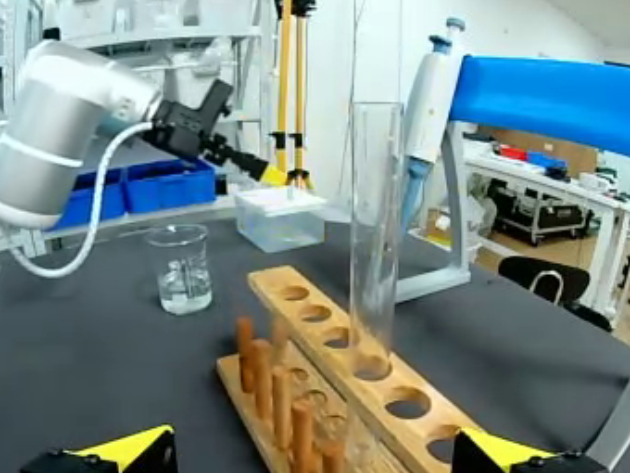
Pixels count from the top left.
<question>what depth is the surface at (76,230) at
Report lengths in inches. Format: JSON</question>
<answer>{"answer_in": 60.1}</answer>
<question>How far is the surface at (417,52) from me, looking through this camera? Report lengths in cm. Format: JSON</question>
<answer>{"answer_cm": 275.5}</answer>
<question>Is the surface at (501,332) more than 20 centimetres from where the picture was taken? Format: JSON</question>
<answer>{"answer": true}</answer>
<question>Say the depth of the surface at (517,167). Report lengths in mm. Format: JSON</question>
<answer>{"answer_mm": 1777}</answer>
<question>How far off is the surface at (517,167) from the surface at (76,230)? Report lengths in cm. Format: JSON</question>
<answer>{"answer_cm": 212.0}</answer>
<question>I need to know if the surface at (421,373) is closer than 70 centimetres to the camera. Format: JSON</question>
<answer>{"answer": true}</answer>
